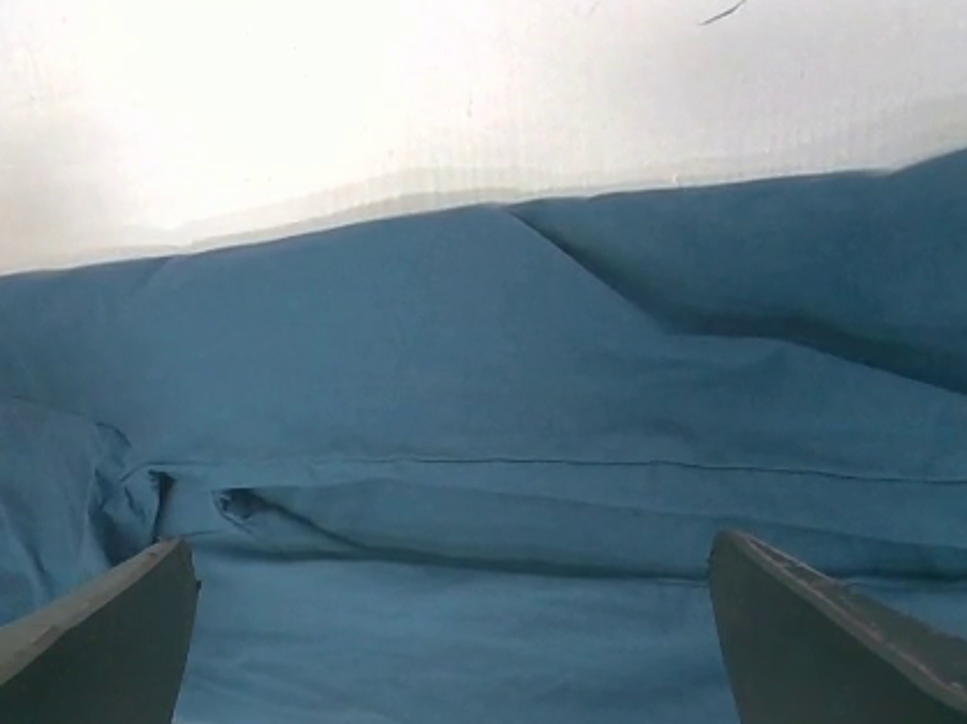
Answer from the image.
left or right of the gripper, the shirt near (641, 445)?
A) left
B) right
B) right
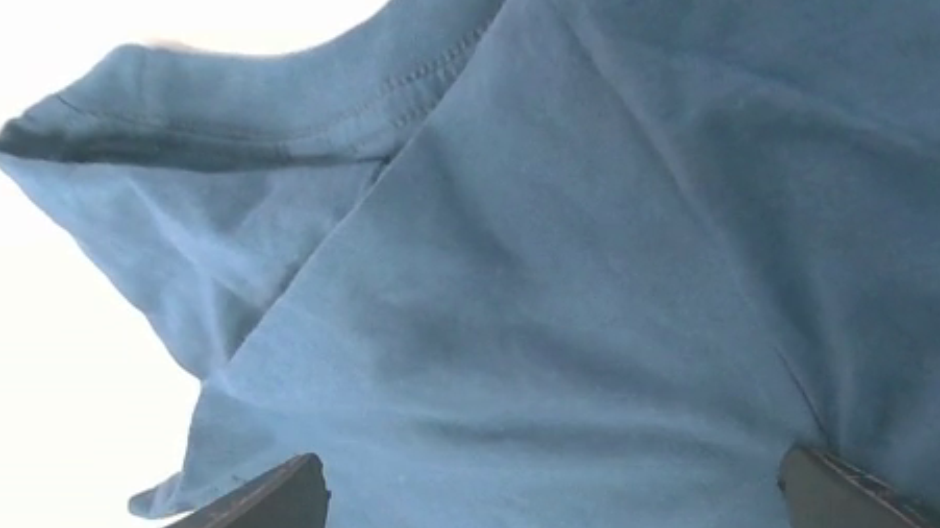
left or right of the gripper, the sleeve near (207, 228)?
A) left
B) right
A) left
